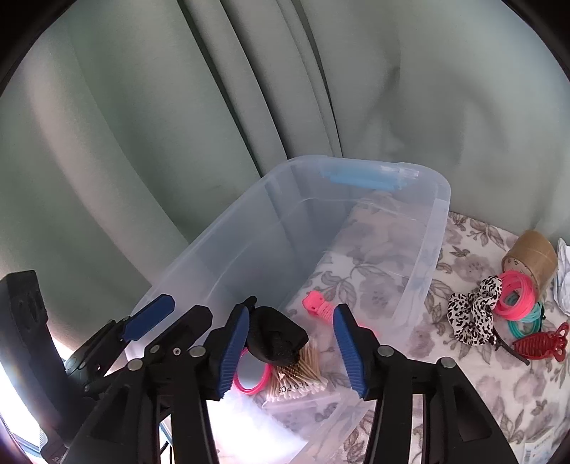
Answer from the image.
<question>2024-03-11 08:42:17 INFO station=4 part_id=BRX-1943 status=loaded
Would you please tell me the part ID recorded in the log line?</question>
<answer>The part ID is BRX-1943.</answer>
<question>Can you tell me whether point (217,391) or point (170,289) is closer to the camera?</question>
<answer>point (217,391)</answer>
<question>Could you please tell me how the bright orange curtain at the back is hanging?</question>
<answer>The curtain is pale grey-green, not orange.</answer>
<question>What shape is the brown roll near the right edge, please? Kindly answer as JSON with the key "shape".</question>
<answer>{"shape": "cylinder"}</answer>
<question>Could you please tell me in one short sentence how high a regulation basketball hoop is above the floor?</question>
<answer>A regulation basketball hoop is 10 feet (about 3.05 metres) above the floor.</answer>
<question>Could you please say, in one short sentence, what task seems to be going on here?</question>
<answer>A gripper seems to be moving small items into or out of a container.</answer>
